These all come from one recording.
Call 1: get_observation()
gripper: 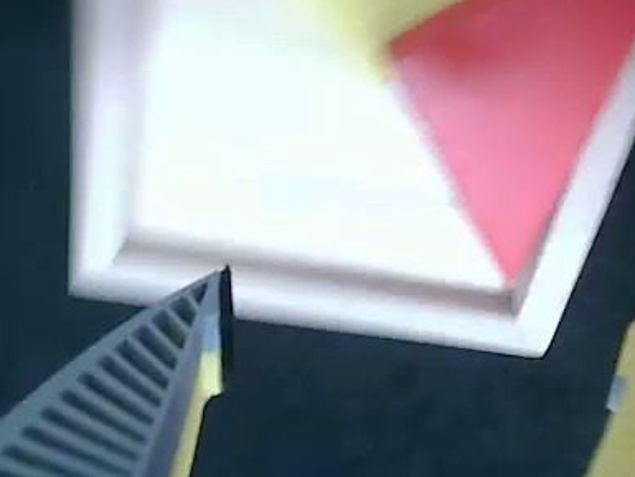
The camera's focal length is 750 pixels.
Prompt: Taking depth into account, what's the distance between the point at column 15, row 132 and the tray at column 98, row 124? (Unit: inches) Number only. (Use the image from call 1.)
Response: 0.8

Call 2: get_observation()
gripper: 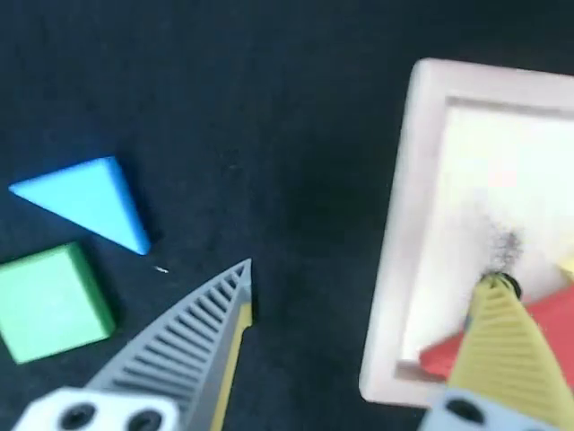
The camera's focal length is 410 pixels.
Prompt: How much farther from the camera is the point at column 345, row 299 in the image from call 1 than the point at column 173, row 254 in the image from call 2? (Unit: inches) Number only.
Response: 1.9

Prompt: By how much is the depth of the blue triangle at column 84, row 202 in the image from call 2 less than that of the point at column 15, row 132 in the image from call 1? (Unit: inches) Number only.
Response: 1.5

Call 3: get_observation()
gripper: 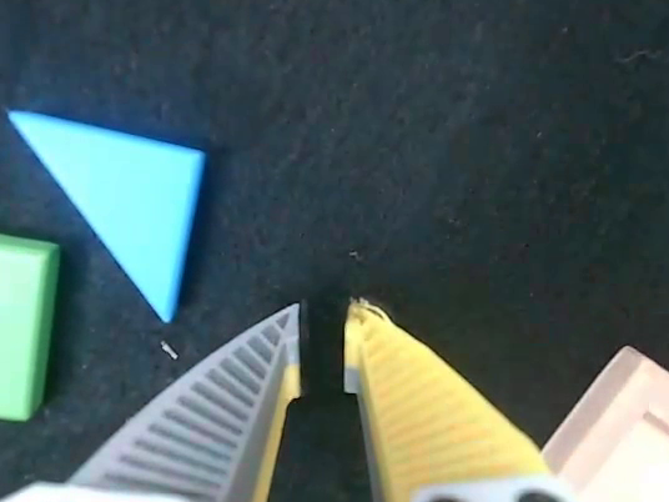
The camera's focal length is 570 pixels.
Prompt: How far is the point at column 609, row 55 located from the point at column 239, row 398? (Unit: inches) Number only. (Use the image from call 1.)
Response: 5.2

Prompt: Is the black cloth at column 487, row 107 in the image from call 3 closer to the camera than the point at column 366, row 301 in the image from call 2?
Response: Yes.

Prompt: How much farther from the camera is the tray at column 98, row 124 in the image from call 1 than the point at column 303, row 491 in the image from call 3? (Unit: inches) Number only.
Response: 1.3

